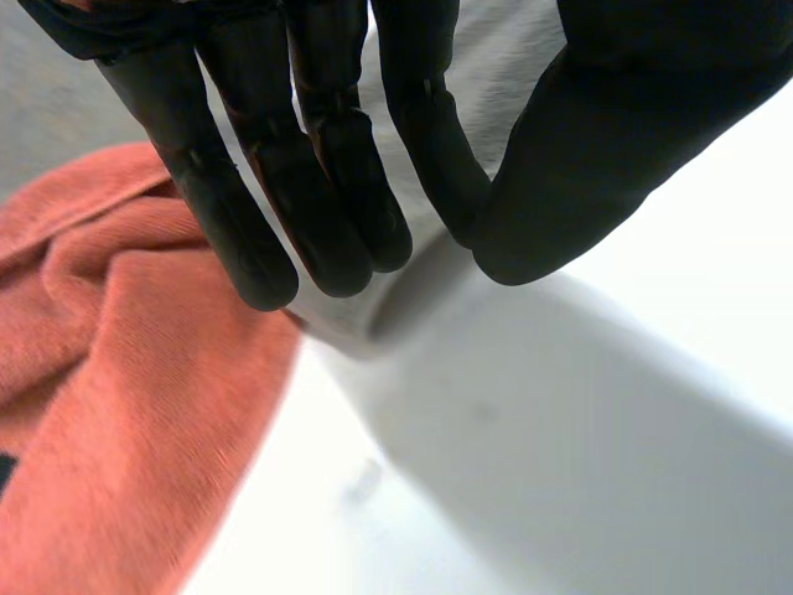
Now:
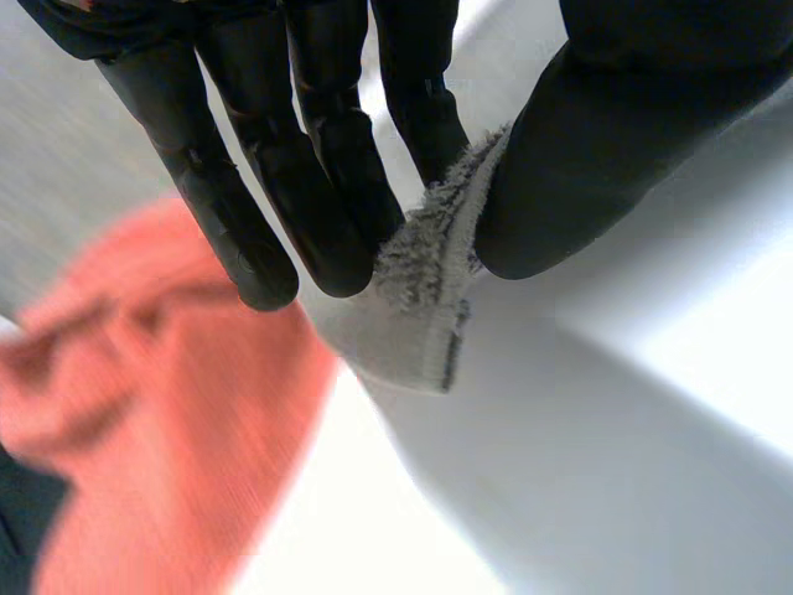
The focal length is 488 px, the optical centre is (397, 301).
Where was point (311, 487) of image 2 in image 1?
[285, 437]
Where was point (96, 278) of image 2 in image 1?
[27, 225]
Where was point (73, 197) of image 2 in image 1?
[1, 163]
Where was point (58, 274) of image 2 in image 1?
out of view
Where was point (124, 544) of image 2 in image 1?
[73, 513]
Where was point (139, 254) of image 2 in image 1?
[78, 199]
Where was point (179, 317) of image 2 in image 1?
[127, 262]
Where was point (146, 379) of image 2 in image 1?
[91, 328]
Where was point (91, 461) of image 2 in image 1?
[29, 427]
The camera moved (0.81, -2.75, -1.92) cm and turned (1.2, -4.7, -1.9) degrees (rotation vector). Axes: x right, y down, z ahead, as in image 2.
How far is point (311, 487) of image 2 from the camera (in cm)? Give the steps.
Match in image 1: (285, 437)
Lens distortion: small
With the camera's turn undone = (285, 437) rotated by (-1.2, 4.7, 1.9) degrees = (321, 443)
Parallax in y = 443 − 487 = -44 px
Pixels from centre = 443 − 301 = 142 px
Depth = (focal length × move down − pixels from centre × move ahead) ÷ parallax = (488 × (-2.75) − 142 × (-1.92)) ÷ (-44) = (-1342 − (-272.64)) ÷ (-44) = -1069.36 ÷ (-44) = 24.3 cm
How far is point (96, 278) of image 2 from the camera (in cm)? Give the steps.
Match in image 1: (27, 225)
Lens distortion: small
With the camera's turn undone = (27, 225) rotated by (-1.2, 4.7, 1.9) degrees = (90, 228)
Parallax in y = 228 − 278 = -50 px
Pixels from centre = 228 − 301 = -73 px
Depth = (focal length × move down − pixels from centre × move ahead) ÷ parallax = (488 × (-2.75) − (-73) × (-1.92)) ÷ (-50) = (-1342 − 140.16) ÷ (-50) = -1482.16 ÷ (-50) = 29.6 cm
